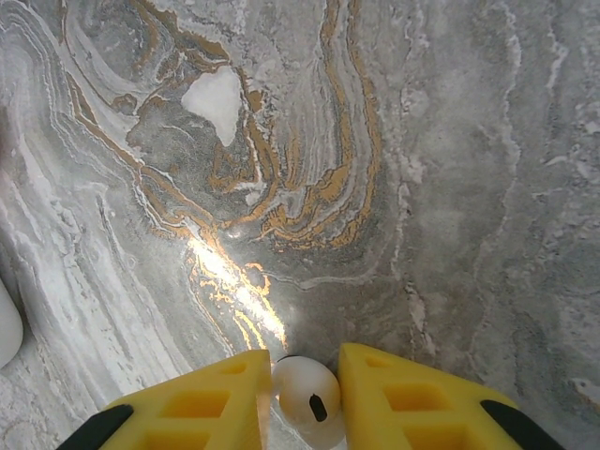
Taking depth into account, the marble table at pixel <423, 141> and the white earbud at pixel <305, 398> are 6.6 cm apart.
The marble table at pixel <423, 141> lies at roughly 8.4 cm from the camera.
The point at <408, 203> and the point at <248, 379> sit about 5.2 cm from each other.
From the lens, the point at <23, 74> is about 13.0 cm away.
